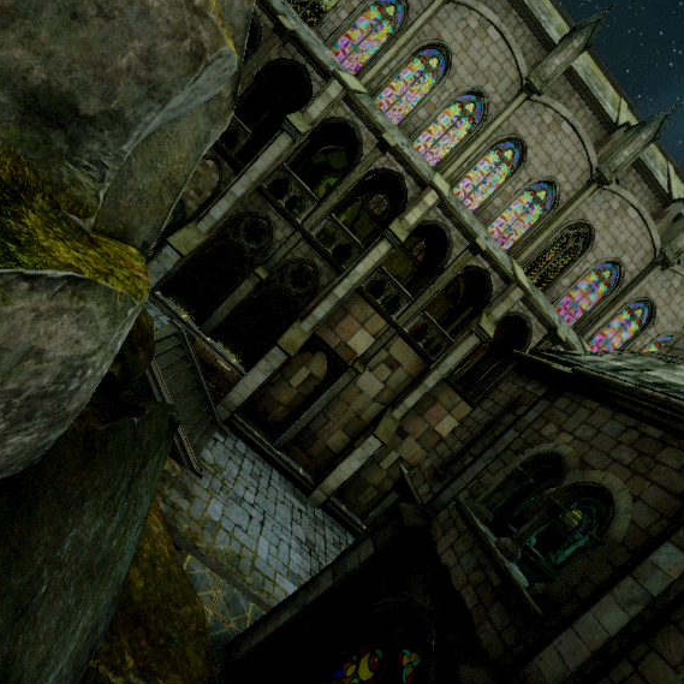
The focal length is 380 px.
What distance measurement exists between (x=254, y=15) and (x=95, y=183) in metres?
18.9

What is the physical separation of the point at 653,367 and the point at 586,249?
16.7m

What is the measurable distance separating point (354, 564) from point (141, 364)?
6.22 m

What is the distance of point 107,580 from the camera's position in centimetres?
429

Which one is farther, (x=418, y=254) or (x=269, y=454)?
(x=418, y=254)

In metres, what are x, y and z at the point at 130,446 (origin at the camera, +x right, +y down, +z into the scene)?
(-2.09, 1.03, 3.78)

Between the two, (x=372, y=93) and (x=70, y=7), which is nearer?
(x=70, y=7)

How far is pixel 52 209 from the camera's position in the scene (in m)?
1.76

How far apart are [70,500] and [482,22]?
2522cm

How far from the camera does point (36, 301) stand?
1.41 metres

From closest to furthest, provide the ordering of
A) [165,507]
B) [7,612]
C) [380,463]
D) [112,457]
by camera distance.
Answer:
[7,612] < [112,457] < [165,507] < [380,463]

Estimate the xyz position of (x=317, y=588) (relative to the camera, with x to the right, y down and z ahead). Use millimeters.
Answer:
(-512, 5212, 8105)

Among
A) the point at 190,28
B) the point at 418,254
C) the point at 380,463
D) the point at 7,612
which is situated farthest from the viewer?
the point at 418,254

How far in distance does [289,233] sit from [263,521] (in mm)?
11705

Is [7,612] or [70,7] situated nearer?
[70,7]

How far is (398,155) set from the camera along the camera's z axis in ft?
55.9

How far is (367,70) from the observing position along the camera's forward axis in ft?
61.6

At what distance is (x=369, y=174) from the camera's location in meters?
17.2

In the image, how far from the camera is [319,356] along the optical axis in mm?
17992

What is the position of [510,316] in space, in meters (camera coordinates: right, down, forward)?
(8.23, -1.23, 18.88)

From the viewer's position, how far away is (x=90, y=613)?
4089mm

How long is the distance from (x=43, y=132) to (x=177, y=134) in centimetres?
156

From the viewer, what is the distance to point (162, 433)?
15.6 ft
